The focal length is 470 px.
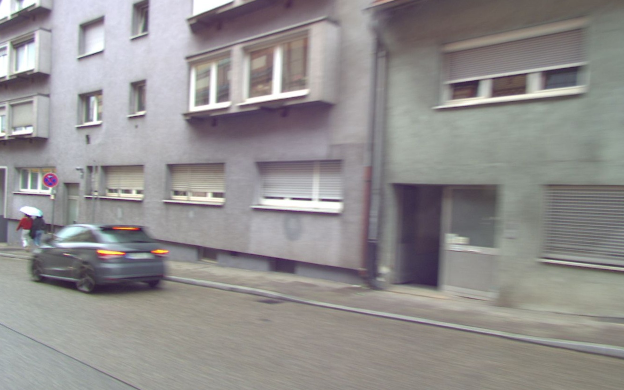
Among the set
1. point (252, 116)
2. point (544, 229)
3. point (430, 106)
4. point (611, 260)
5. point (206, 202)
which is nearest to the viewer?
point (611, 260)

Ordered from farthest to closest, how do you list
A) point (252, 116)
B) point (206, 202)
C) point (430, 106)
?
point (206, 202) → point (252, 116) → point (430, 106)

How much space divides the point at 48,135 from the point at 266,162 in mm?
12818

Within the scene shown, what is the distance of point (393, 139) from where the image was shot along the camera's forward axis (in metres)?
9.69

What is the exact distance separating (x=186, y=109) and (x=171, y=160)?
1665 mm

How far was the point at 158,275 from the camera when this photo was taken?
8.63m

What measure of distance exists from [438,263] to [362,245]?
3.15 meters

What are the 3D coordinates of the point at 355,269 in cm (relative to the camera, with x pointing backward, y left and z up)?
(-1031, -95, -160)

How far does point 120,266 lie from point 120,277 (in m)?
0.20

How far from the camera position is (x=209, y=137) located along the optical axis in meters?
13.7

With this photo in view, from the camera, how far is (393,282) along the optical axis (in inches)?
389

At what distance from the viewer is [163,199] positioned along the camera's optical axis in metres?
15.1

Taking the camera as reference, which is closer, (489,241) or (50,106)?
(489,241)

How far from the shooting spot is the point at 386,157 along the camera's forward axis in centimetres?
981

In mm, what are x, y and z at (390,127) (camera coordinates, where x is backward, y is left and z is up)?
(-9733, -1627, 1338)

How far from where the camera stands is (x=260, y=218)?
12.2 meters

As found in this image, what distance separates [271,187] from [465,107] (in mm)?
5528

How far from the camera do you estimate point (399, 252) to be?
996 centimetres

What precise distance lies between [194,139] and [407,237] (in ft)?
24.0

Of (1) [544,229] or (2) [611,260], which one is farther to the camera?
(1) [544,229]

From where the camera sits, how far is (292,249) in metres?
11.4

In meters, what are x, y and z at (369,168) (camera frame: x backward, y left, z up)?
(-9.92, -1.20, 0.54)

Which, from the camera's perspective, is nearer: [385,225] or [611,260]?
[611,260]
